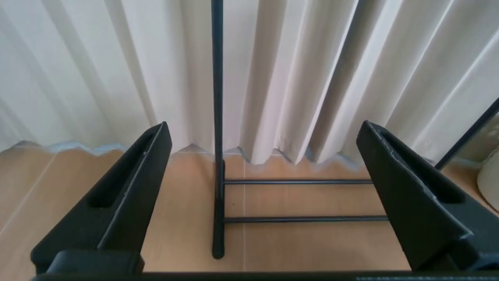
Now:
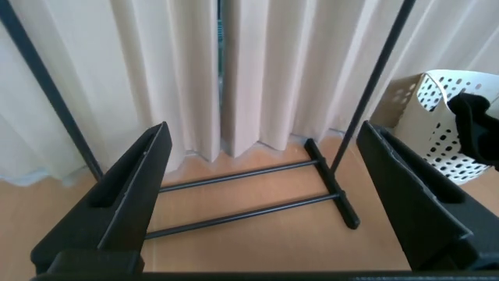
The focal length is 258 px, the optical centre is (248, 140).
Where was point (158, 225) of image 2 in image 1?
[247, 213]
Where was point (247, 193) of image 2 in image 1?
[327, 199]
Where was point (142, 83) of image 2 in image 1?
[266, 87]
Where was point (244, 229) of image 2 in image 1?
[324, 231]
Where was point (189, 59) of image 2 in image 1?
[308, 72]
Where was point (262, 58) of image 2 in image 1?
[371, 78]
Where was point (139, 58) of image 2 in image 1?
[273, 66]
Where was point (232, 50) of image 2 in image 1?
[352, 69]
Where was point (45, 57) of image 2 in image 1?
[194, 56]
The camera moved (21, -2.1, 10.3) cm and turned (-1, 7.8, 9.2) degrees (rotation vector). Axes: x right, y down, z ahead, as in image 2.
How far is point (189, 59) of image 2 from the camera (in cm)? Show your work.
In image 1: (308, 72)
Lens distortion: small
Without the rotation = (308, 72) rotated by (1, -7.8, -9.2) degrees = (261, 63)
Shift in x = 261 - 189 = 72 px
Pixels from centre = 261 - 248 = 13 px
Depth = (focal length * move right - pixels from centre * move ahead) / shift = (258 * 21 - 13 * 10.3) / 72 = (5418 - 133.9) / 72 = 5284.1 / 72 = 73.4 cm
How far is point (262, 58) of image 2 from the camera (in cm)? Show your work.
In image 1: (371, 78)
Lens distortion: small
Without the rotation = (371, 78) rotated by (1, -7.8, -9.2) degrees = (320, 61)
Shift in x = 320 - 262 = 58 px
Pixels from centre = 320 - 248 = 72 px
Depth = (focal length * move right - pixels from centre * move ahead) / shift = (258 * 21 - 72 * 10.3) / 58 = (5418 - 741.6) / 58 = 4676.4 / 58 = 80.6 cm
